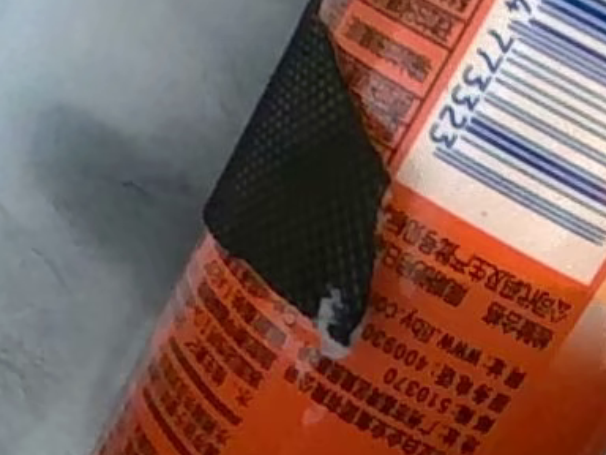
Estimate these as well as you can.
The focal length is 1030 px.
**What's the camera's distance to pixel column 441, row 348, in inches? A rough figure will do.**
It's 4 inches away.

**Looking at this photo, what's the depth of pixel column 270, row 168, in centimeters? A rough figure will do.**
Maybe 11 centimeters.

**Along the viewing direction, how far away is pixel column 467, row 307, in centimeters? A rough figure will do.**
Maybe 9 centimeters.

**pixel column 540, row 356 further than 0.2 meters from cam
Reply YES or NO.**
NO.

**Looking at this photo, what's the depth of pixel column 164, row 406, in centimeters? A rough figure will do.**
Somewhere near 11 centimeters.

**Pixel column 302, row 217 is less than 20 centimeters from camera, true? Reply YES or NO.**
YES.

